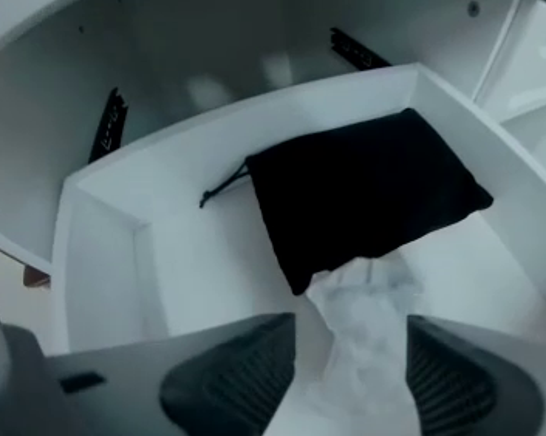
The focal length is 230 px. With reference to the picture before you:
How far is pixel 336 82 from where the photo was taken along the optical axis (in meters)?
0.167

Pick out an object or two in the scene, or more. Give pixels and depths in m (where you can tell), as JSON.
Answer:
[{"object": "open drawer", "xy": [104, 248]}, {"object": "black pouch", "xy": [359, 186], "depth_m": 0.163}]

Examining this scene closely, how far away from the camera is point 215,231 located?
21.1 centimetres

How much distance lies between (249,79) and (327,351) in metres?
0.628

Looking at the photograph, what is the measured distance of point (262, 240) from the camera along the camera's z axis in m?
0.199

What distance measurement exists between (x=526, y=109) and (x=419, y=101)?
18.5 centimetres

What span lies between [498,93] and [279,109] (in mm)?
208

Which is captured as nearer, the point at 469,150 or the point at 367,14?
the point at 469,150

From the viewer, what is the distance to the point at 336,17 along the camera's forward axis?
0.280 metres

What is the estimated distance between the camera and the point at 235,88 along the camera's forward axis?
586mm

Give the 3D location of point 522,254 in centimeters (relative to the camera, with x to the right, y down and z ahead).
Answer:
(21.1, 3.9, 12.7)

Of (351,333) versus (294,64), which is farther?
(294,64)

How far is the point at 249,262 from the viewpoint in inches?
7.62

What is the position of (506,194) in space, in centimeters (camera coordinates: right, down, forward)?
(18.6, -1.6, 12.6)

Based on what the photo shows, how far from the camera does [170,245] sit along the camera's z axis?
0.214 metres

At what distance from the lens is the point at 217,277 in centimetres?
19.4

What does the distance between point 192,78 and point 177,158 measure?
0.474 meters

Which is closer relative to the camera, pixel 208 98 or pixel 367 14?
pixel 367 14
